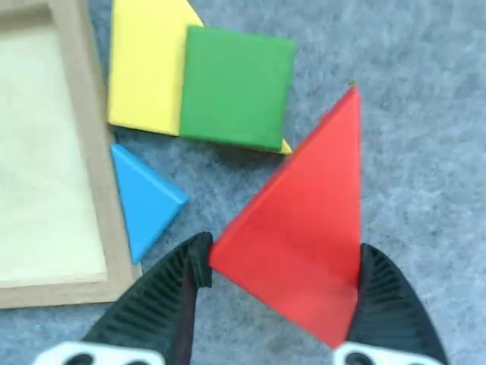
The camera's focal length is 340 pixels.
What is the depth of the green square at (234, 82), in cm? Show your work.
Actual size ≈ 3.3 cm
Edges: (226, 142), (242, 34)
Size in pixels = √((242 - 226)² + (142 - 34)²) = 109 px
Distance from the camera = focal length · actual size / size in pixels = 340 · 3.3 / 109 = 10.3 cm
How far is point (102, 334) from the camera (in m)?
0.077
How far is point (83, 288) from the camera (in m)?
0.135
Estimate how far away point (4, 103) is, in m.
0.129
